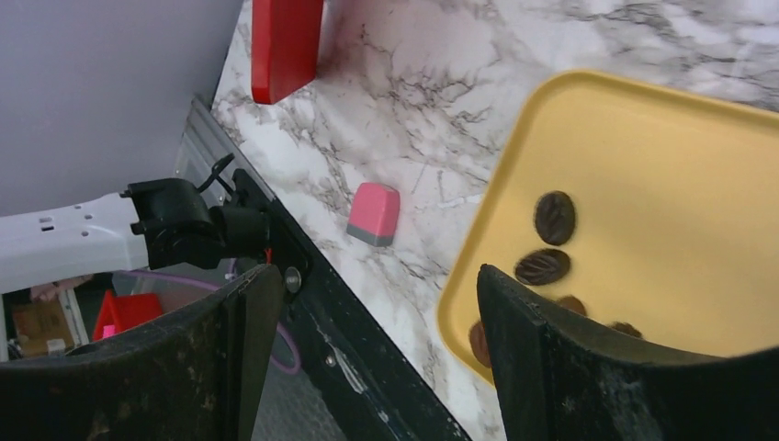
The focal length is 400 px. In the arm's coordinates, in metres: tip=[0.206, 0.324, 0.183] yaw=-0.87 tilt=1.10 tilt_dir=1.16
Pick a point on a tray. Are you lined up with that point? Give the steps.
Tray: pixel (658, 155)
Spot straight below the gripper: (535, 259)
Error right in the picture ≈ 0.069 m
Error up in the picture ≈ 0.061 m
Picture right, in the arm's axes = (cos(yaw), sin(yaw)) = (cos(-0.87), sin(-0.87)) = (0.645, -0.764)
Picture up, in the arm's axes = (-sin(yaw), cos(yaw)) = (0.764, 0.645)
Move = error right · picture right + error up · picture up = 0.069 · (0.645, -0.764) + 0.061 · (0.764, 0.645) = (0.091, -0.013) m
Goal = tip + move = (0.206, 0.324) + (0.091, -0.013) = (0.297, 0.311) m
Length of the move = √(0.091² + (-0.013)²) = 0.092 m
Lined up (within 0.02 m)? 0.092 ≥ 0.02, so no
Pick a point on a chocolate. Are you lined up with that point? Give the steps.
Chocolate: pixel (556, 213)
Spot straight below the gripper: (535, 259)
Error right in the picture ≈ 0.015 m
Error up in the picture ≈ 0.030 m
Picture right, in the arm's axes = (cos(yaw), sin(yaw)) = (cos(-0.87), sin(-0.87)) = (0.645, -0.764)
Picture up, in the arm's axes = (-sin(yaw), cos(yaw)) = (0.764, 0.645)
Move = error right · picture right + error up · picture up = 0.015 · (0.645, -0.764) + 0.030 · (0.764, 0.645) = (0.033, 0.008) m
Goal = tip + move = (0.206, 0.324) + (0.033, 0.008) = (0.239, 0.332) m
Length of the move = √(0.033² + 0.008²) = 0.034 m
Lined up (within 0.02 m)? 0.034 ≥ 0.02, so no
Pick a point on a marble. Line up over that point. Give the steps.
Marble: pixel (434, 64)
Spot straight below the gripper: (535, 259)
Error right in the picture ≈ -0.085 m
Error up in the picture ≈ 0.161 m
Picture right, in the arm's axes = (cos(yaw), sin(yaw)) = (cos(-0.87), sin(-0.87)) = (0.645, -0.764)
Picture up, in the arm's axes = (-sin(yaw), cos(yaw)) = (0.764, 0.645)
Move = error right · picture right + error up · picture up = -0.085 · (0.645, -0.764) + 0.161 · (0.764, 0.645) = (0.068, 0.169) m
Goal = tip + move = (0.206, 0.324) + (0.068, 0.169) = (0.274, 0.493) m
Length of the move = √(0.068² + 0.169²) = 0.182 m
Lined up before the move (within 0.02 m)? 0.182 ≥ 0.02, so no
